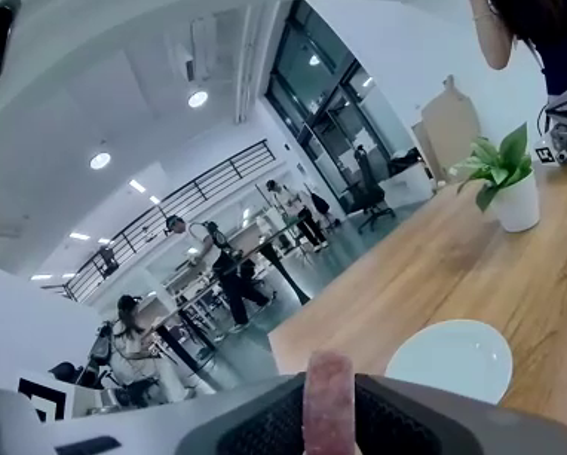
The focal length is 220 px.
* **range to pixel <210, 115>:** 634 cm
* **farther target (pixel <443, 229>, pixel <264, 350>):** Pixel <264, 350>
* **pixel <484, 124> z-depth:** 196 cm
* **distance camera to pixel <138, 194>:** 596 cm
